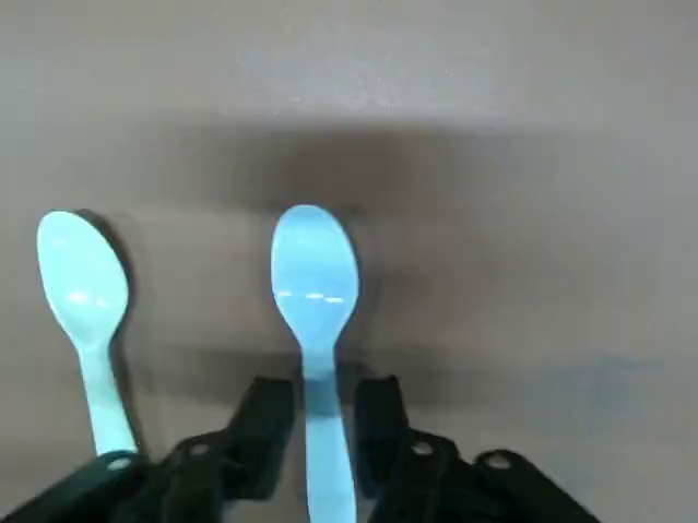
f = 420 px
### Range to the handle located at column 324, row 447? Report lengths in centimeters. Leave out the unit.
17.5

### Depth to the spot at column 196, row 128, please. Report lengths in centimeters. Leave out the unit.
15.0

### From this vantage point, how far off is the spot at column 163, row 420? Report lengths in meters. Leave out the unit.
0.184

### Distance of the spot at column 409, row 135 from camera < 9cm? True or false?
false

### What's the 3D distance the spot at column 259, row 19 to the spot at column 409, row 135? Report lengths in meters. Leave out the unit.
0.062

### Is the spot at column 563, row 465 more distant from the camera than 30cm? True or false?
false

